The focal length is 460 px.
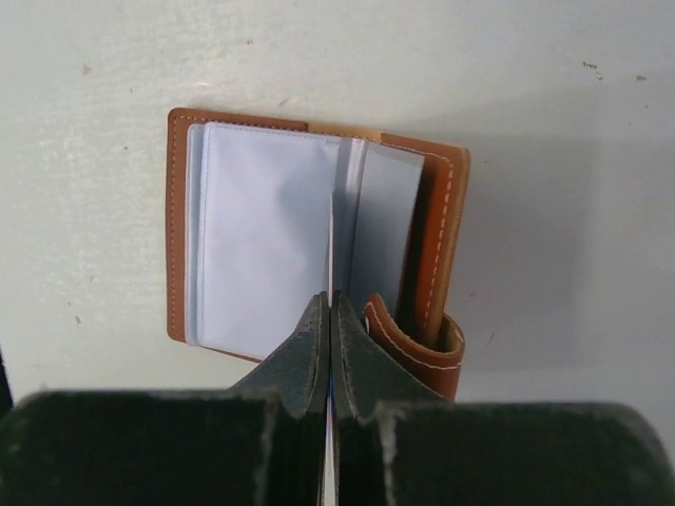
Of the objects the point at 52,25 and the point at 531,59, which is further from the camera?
the point at 52,25

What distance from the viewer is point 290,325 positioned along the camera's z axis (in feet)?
0.631

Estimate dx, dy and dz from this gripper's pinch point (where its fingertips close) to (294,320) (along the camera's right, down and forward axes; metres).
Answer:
(-0.016, 0.012, 0.041)

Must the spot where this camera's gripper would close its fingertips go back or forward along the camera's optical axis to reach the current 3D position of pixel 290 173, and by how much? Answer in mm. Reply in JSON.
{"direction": "forward", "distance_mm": 25}

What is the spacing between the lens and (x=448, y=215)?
0.129 metres

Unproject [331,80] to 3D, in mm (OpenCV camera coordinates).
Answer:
(-2, -65, 170)

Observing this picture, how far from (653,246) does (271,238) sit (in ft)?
0.456

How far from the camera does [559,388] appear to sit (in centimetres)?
17.6

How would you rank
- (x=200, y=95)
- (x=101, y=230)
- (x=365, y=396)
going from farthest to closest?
(x=101, y=230), (x=200, y=95), (x=365, y=396)

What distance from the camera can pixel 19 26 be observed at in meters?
0.195

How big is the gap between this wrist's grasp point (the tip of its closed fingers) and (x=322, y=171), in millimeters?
52

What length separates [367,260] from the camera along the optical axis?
15.7 cm

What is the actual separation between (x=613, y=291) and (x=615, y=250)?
15 mm

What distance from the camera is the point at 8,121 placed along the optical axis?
0.681ft

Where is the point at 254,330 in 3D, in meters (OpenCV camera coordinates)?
(-0.036, 0.034, 0.197)

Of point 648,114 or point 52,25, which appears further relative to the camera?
point 52,25

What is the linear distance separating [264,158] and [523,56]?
99 mm

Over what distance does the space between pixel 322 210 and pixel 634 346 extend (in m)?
0.126

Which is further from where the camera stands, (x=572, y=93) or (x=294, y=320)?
(x=294, y=320)

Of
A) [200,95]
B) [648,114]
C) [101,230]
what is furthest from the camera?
[101,230]

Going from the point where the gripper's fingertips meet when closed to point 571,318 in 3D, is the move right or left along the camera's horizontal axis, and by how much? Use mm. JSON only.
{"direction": "right", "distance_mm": 90}

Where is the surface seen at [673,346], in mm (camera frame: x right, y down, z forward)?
(121, 34, 163)

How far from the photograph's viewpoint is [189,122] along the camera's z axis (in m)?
0.182

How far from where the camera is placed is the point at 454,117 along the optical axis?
0.536 feet

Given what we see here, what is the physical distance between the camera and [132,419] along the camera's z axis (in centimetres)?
3.2

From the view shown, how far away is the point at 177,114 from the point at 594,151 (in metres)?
0.158

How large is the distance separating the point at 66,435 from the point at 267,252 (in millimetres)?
156
